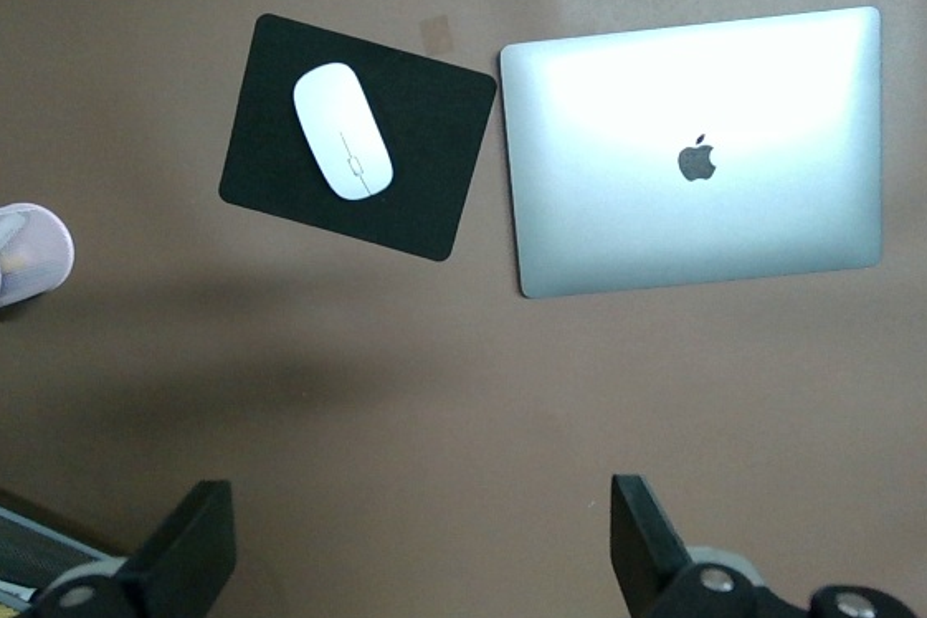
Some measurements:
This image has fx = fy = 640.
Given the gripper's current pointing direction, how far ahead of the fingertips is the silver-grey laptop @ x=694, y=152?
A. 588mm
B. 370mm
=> B
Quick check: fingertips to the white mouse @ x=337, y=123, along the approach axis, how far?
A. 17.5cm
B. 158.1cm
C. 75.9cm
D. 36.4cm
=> D
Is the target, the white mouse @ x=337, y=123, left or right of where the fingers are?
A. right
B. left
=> B
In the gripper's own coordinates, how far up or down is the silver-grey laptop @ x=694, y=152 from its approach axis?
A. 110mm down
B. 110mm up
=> B
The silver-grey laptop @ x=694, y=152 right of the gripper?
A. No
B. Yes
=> B
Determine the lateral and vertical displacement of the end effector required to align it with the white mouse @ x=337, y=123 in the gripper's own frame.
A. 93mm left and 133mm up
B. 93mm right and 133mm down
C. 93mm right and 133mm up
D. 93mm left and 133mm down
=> A
